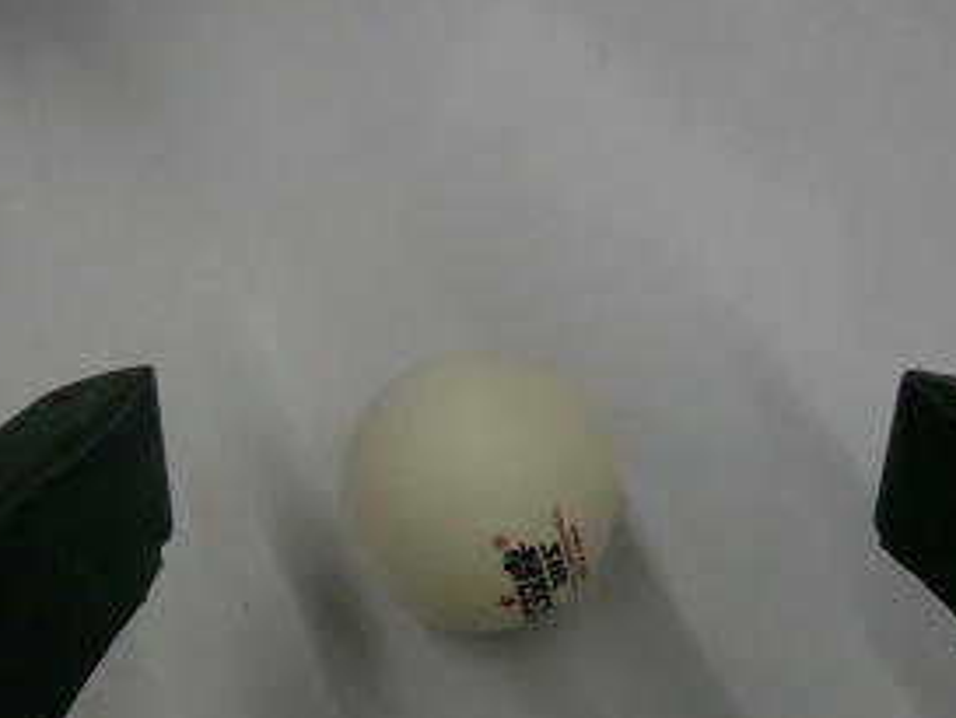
will need to grip the ping-pong ball, how wide is it
(Unit: mm) -> 38 mm
What's the distance to the ping-pong ball from the camera position? (Unit: mm) -> 94 mm or so.
